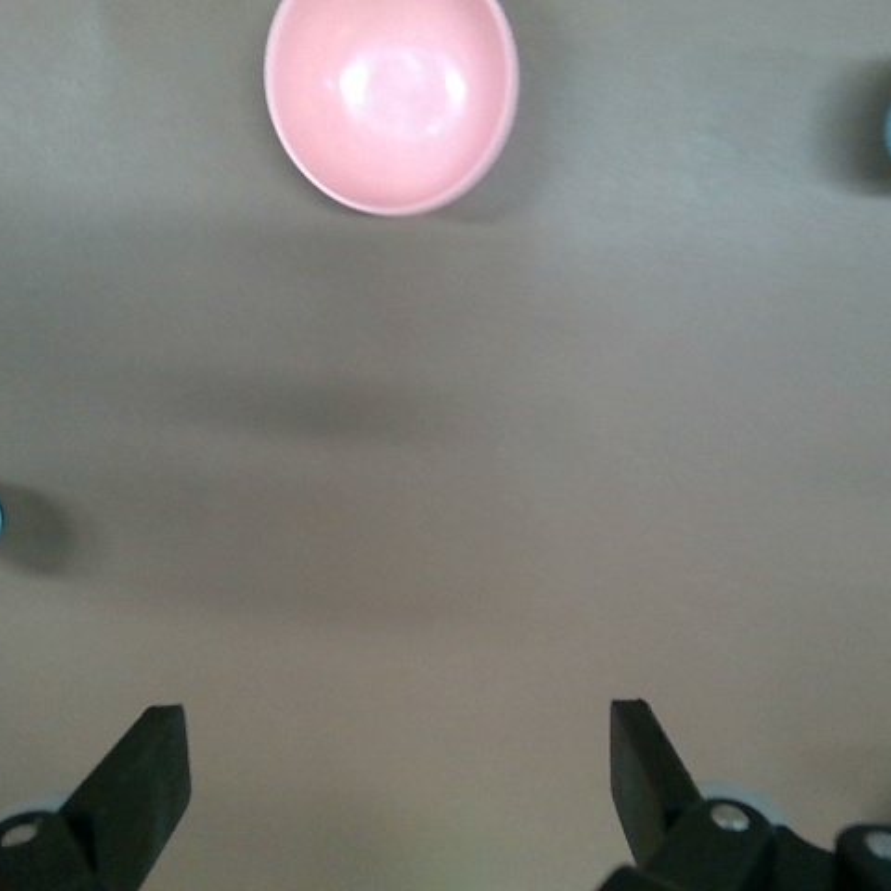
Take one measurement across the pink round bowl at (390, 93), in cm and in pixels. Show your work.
Actual size ~ 13.5 cm
Edges: (270, 107), (515, 107)
Size in pixels = 515 - 270 = 245 px
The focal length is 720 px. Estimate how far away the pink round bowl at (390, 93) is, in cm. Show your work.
Distance = focal length * actual size / size in pixels = 720 * 13.5 / 245 = 39.7 cm
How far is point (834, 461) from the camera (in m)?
0.475
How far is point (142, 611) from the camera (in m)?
0.569
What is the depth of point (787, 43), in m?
0.400
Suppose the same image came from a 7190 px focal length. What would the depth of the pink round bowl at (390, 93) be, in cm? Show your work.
Distance = focal length * actual size / size in pixels = 7190 * 13.5 / 245 = 396.2 cm
